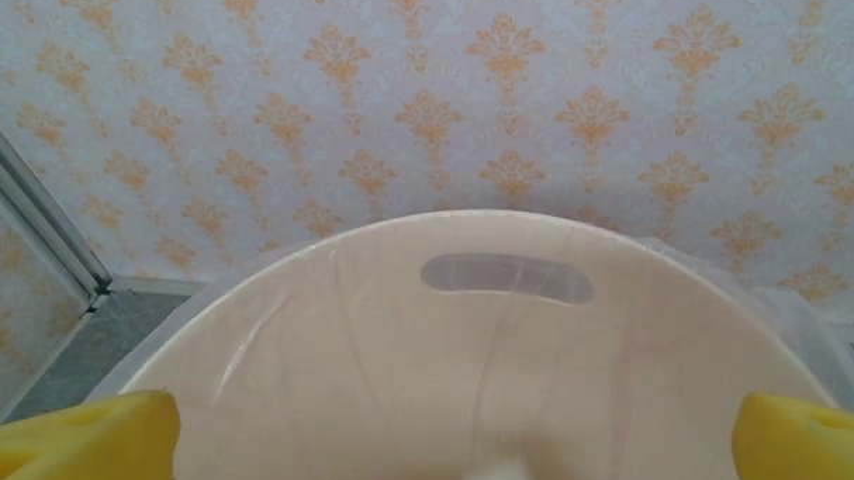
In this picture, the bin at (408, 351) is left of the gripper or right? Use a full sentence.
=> With the gripper as reference, the bin at (408, 351) sits to the left.
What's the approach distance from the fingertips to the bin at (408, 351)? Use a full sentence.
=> To be level with the bin at (408, 351), the gripper must still advance 18.3 centimetres.
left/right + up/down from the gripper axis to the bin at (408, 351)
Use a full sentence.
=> To line the gripper up with the bin at (408, 351) in its own frame, it should move 2.8 centimetres to the left and 13.9 centimetres down.
